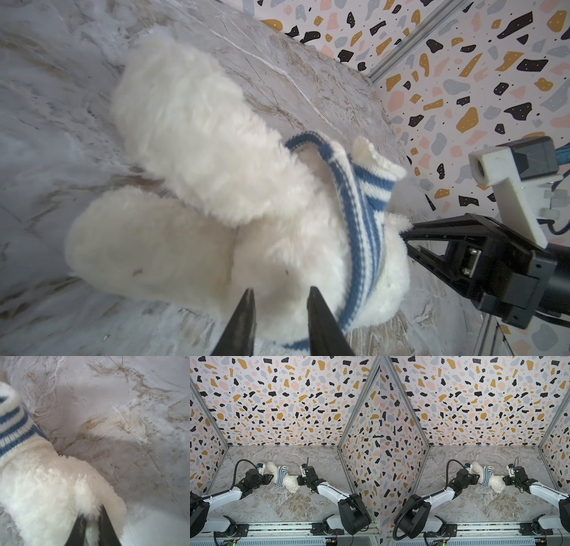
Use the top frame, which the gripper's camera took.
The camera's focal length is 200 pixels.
The sideways and vertical offset from the gripper's axis to the striped shirt seen at x=361, y=221 is 4.3 cm to the right and 2.6 cm up.
